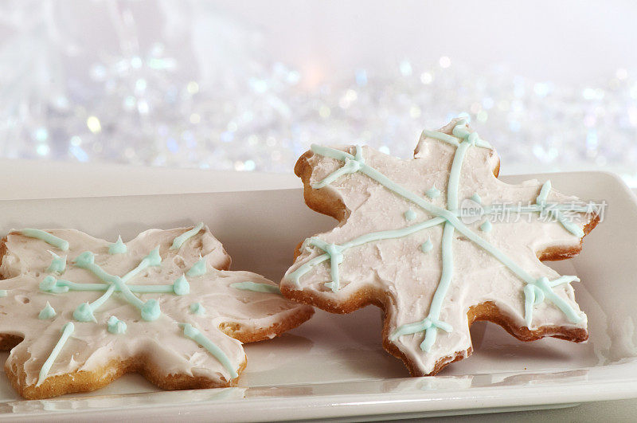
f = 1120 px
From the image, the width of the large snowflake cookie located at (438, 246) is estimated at 0.08 m.
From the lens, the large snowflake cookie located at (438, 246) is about 0.32 m away.
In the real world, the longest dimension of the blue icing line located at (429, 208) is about 0.09 m.
